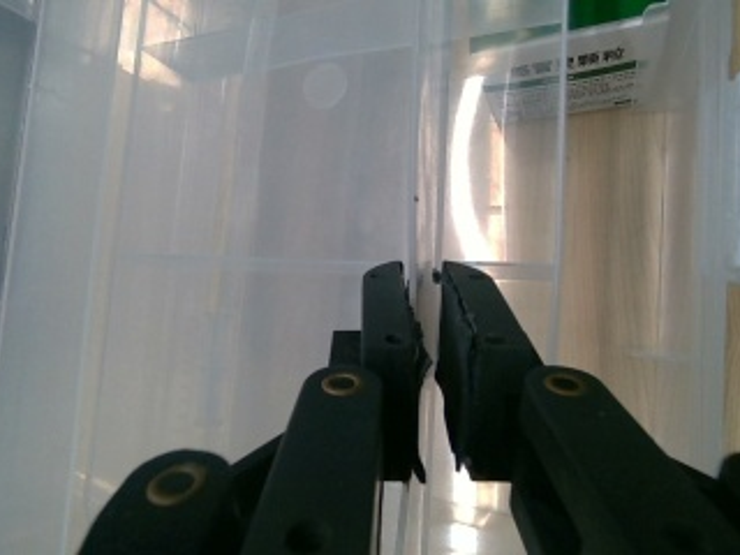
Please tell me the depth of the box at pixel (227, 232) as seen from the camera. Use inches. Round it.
9 in
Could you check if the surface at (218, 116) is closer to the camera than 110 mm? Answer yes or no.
no
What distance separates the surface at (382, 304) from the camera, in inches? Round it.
4 in
